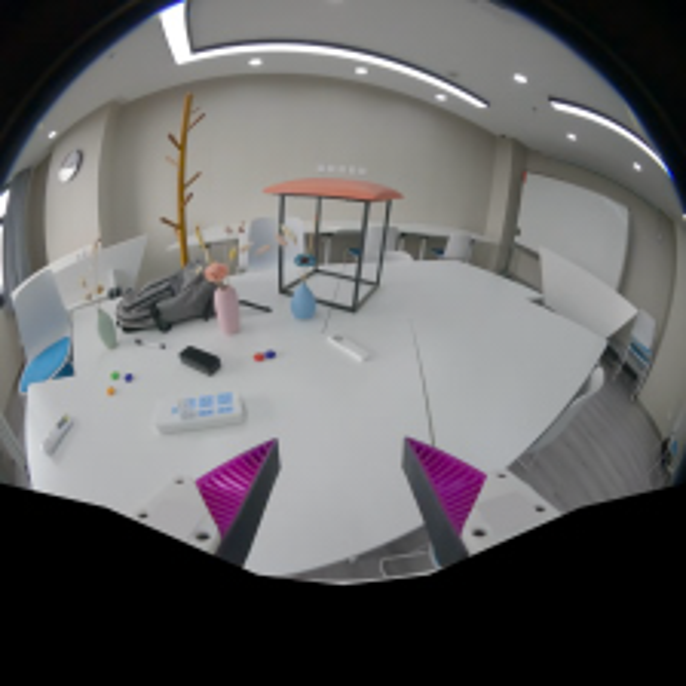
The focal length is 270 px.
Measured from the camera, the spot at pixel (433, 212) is 3.4 m away.
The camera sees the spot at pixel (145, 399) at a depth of 0.5 m.
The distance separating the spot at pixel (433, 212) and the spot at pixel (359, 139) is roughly 1.5 m.
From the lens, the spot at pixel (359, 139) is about 2.5 m away.
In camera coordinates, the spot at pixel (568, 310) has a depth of 2.2 m.
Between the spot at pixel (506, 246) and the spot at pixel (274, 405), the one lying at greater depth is the spot at pixel (506, 246).
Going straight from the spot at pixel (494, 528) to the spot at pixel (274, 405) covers 0.6 m.
